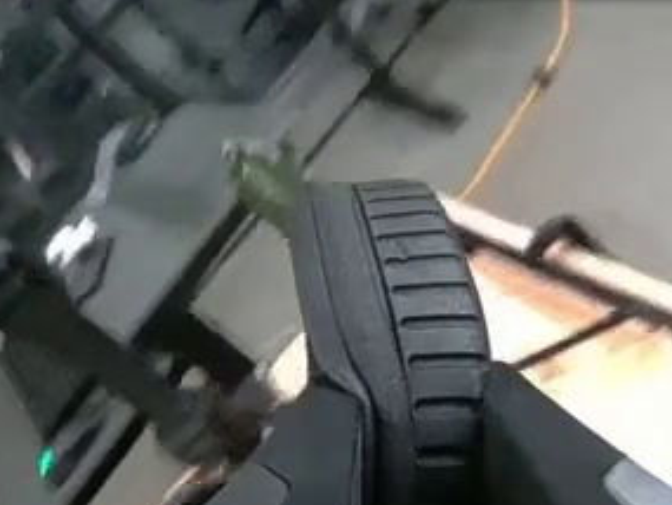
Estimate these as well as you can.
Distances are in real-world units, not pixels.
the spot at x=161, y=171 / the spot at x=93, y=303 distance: 0.298 meters.
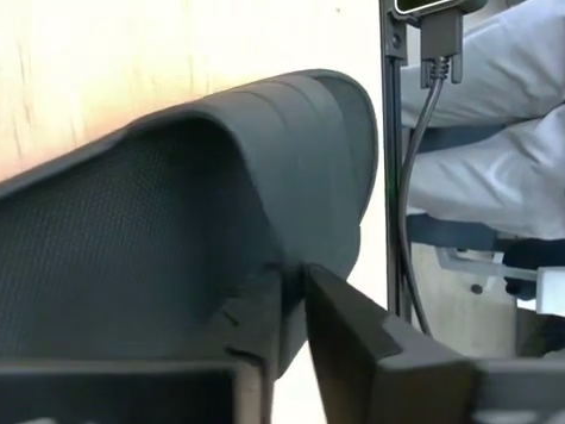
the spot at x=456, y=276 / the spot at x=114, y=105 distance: 2.645 meters.
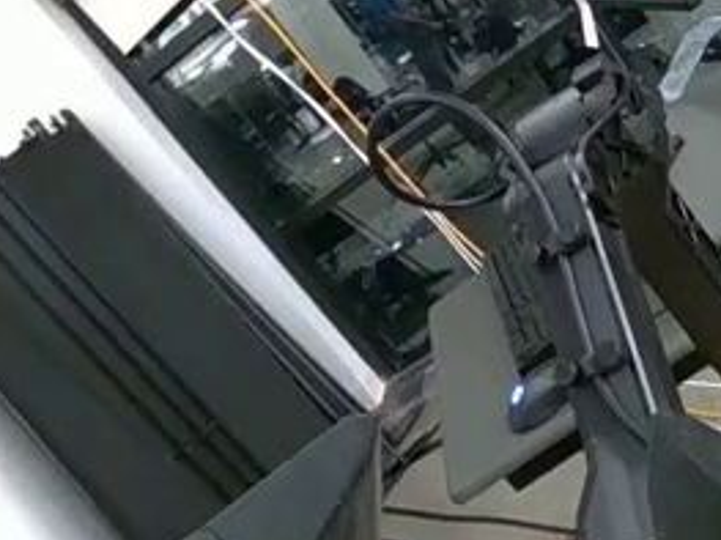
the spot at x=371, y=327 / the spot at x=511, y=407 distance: 2.972 meters.
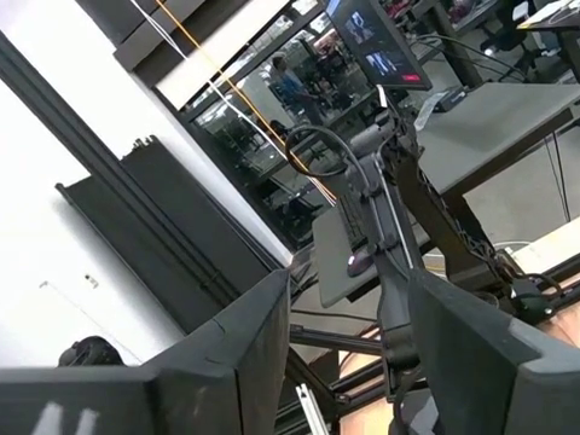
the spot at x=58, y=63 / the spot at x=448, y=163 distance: 3.471 meters.
